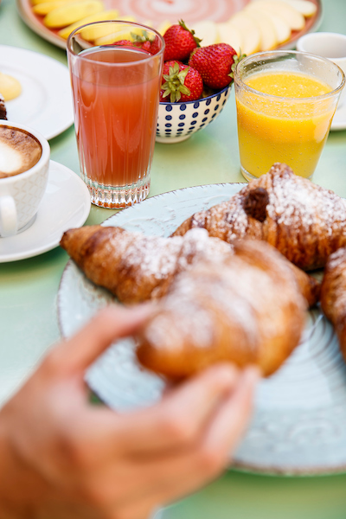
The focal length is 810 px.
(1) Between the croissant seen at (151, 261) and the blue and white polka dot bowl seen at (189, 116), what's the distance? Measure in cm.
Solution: 18 centimetres
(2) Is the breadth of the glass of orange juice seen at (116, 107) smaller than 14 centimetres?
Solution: yes
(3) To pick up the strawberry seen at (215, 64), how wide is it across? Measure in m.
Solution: 0.03 metres
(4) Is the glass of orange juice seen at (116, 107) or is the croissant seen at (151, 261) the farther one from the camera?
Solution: the glass of orange juice
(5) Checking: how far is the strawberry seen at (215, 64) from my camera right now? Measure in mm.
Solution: 604 millimetres
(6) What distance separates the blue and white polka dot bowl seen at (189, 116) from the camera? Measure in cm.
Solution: 61 centimetres
